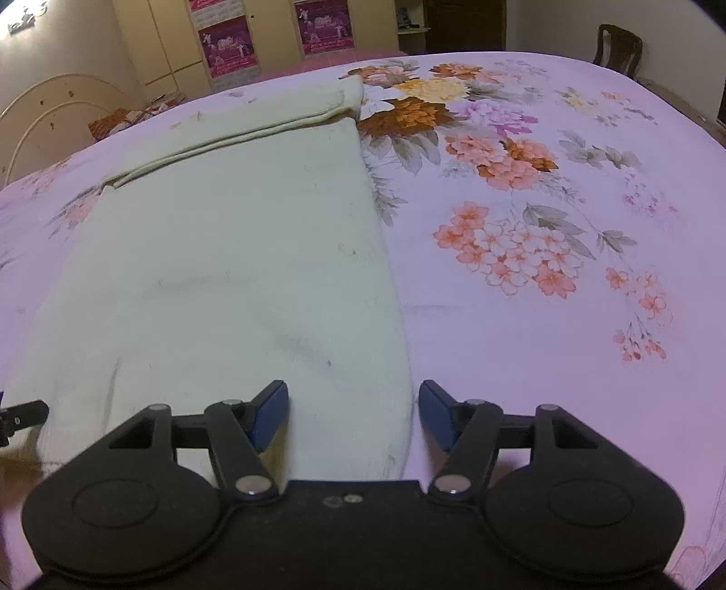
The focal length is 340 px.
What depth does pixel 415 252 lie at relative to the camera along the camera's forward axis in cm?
21.6

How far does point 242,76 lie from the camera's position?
2.093m

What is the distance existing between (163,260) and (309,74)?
0.516m

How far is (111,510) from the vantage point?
4.0 centimetres

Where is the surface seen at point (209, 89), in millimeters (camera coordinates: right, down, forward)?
(-1191, -1789, 2123)

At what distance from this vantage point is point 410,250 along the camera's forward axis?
0.712 feet

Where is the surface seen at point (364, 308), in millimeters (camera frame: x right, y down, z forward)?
(4, -1, 190)

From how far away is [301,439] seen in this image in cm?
14.9

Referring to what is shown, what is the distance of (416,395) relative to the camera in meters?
0.160

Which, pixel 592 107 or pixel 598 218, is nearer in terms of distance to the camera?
pixel 598 218

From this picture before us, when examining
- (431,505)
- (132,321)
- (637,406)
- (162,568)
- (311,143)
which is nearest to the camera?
(162,568)

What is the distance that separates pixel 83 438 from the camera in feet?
0.509

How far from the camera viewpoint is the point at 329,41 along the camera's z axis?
6.503ft

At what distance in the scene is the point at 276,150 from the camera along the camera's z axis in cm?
32.4

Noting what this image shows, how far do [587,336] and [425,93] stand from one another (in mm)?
390

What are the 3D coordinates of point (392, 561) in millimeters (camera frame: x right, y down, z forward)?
(5, 37, 40)

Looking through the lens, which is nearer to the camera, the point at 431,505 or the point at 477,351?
the point at 431,505

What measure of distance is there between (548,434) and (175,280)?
244 millimetres

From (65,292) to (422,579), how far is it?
378 millimetres

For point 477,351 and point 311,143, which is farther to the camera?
point 311,143

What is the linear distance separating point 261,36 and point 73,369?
107.52 inches

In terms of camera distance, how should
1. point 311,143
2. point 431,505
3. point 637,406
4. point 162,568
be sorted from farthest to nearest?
point 311,143, point 637,406, point 431,505, point 162,568
